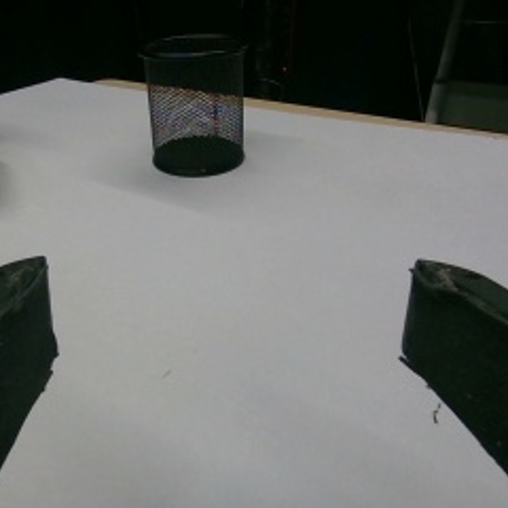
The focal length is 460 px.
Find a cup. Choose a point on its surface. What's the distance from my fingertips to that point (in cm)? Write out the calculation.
Where the fingertips would meet: at (224, 280), depth ≈ 11.2 cm
Cup: at (193, 62), depth ≈ 33.6 cm
Forward = object depth - fingertip depth = 33.6 - 11.2 = 22.4 cm
Right of the fingertips ≈ -0.5 cm
Down from the fingertips ≈ -14.6 cm
Distance = √(forward² + right² + down²) = √(22.4² + (-0.5)² + (-14.6)²) = 26.7 cm
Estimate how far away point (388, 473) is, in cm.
16.5
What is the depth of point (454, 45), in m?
1.392
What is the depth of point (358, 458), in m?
0.171
